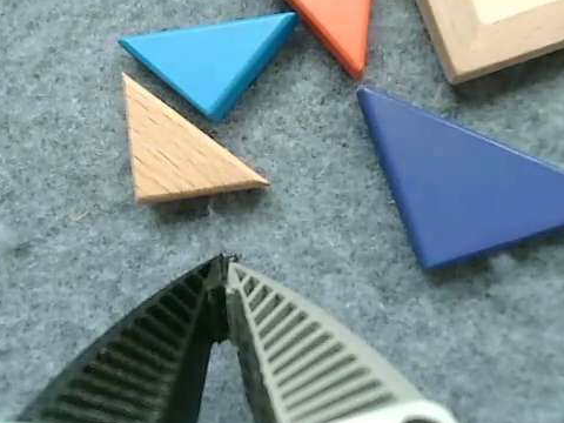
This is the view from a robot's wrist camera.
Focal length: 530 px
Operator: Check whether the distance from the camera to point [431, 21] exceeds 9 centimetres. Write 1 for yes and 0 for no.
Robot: 1
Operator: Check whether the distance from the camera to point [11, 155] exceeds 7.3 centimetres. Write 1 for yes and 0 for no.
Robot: 1
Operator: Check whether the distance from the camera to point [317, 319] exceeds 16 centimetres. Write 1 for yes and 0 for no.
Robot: 0
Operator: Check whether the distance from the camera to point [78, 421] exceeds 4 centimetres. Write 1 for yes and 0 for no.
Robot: 1
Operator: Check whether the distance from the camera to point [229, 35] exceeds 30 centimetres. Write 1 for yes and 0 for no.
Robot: 0
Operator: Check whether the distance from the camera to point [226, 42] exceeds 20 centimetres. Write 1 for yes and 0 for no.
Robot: 0
